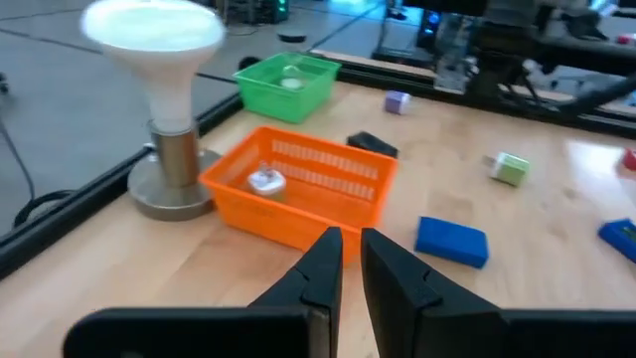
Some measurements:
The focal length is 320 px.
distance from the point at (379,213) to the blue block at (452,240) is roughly 8.1 cm
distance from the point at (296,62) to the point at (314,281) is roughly 52.3 cm
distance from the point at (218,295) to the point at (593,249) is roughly 35.6 cm
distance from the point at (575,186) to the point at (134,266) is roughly 49.6 cm
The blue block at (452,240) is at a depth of 28.9 cm.
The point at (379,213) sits 26.1 cm from the camera.
